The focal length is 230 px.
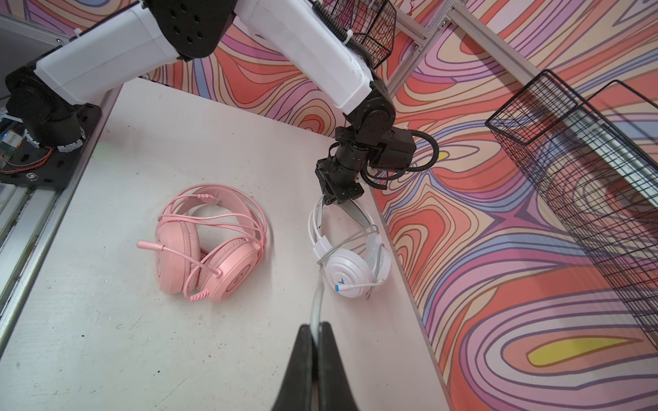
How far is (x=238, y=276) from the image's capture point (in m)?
0.369

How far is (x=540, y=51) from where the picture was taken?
1.554 ft

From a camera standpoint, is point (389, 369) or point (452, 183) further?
point (452, 183)

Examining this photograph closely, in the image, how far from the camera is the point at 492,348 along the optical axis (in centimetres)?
47.9

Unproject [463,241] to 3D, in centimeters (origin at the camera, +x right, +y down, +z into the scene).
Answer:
(35.9, 8.4, 56.0)

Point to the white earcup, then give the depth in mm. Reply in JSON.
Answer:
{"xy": [350, 274], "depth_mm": 419}

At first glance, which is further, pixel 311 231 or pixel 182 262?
pixel 311 231

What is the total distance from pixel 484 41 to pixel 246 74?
622mm

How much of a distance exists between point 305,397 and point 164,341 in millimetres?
377

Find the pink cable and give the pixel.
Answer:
[228,216]

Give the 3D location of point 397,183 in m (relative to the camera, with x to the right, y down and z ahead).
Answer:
(0.266, -0.065, 0.755)

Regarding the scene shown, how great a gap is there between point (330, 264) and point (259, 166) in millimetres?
318

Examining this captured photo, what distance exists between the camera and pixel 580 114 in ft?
1.257

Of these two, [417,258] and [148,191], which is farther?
[417,258]

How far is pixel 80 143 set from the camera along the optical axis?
0.411m

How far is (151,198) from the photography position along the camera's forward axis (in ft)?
1.429

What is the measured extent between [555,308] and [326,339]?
55.6 centimetres

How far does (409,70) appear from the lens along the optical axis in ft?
2.477

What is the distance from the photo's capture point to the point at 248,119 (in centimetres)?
69.0
